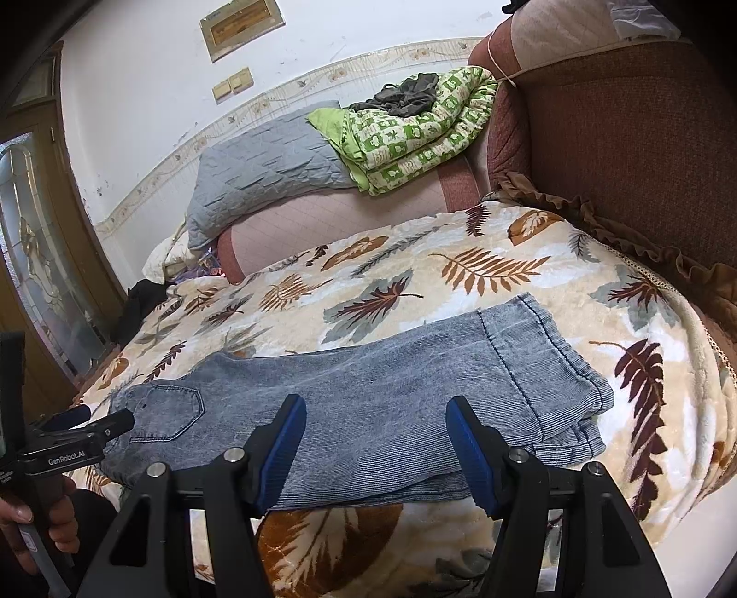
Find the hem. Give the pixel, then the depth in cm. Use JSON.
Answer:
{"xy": [543, 363], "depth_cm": 19.7}

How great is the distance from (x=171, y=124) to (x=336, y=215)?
954 millimetres

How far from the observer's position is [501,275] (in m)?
0.363

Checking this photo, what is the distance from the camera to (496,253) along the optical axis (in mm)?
417

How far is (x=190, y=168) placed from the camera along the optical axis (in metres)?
0.868

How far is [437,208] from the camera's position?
68.1 centimetres

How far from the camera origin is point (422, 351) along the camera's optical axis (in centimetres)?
26.3

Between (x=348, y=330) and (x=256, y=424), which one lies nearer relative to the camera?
(x=256, y=424)

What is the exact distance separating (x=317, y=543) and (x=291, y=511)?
1.40 inches

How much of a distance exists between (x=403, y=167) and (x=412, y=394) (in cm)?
56.4

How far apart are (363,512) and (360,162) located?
2.122ft

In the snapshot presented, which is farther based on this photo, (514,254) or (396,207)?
(396,207)

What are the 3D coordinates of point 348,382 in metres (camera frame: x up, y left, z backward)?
(-0.054, 0.023, -0.260)

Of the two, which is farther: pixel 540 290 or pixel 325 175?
pixel 325 175

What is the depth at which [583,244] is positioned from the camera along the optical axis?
34.5 cm

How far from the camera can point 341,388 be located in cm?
25.6

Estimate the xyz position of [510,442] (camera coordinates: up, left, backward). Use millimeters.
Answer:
(-73, -84, -150)

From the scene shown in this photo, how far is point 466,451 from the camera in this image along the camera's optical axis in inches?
3.38
